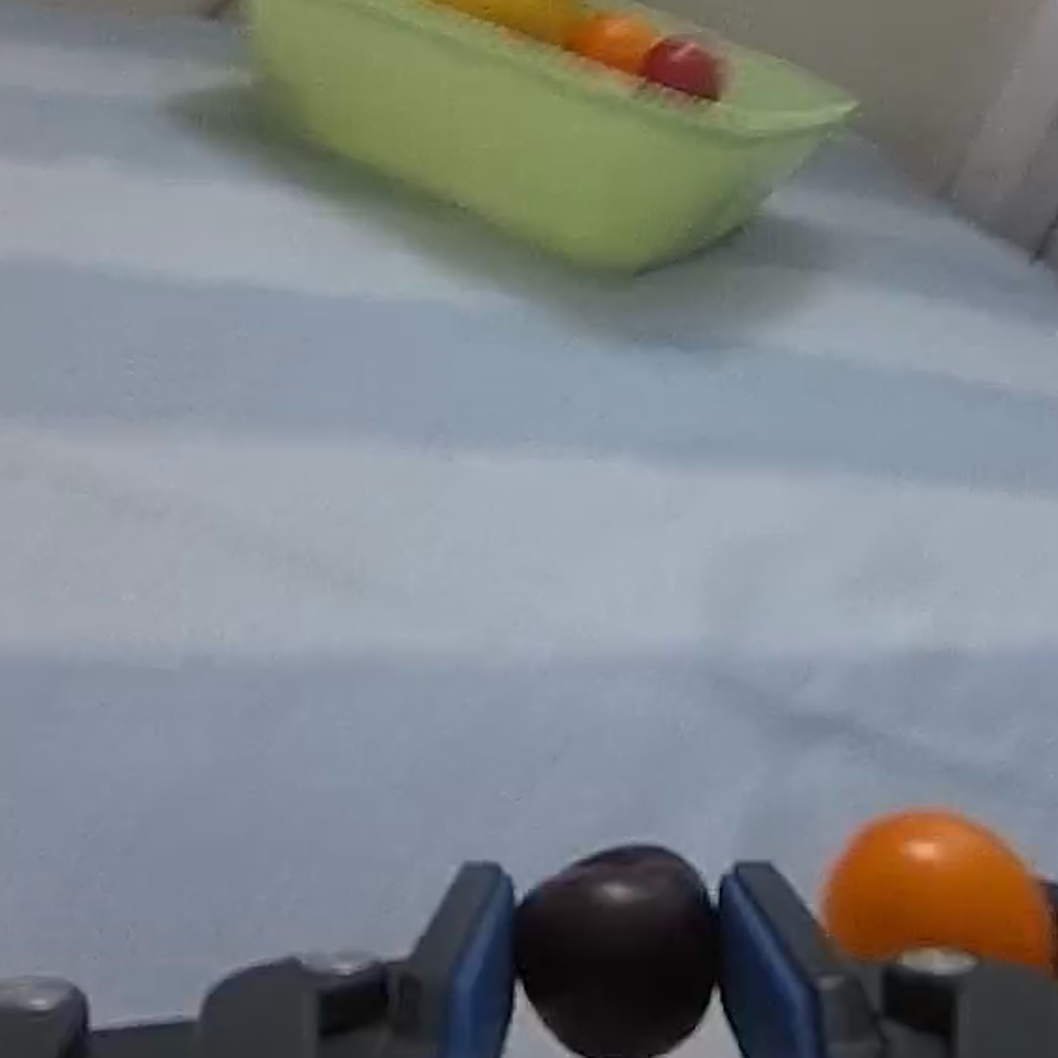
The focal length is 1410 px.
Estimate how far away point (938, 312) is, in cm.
46.5
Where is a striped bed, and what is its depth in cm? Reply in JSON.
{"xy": [42, 506], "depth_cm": 21.0}
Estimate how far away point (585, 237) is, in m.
0.366
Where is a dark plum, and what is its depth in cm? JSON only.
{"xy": [613, 959], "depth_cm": 13.3}
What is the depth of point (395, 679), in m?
0.211
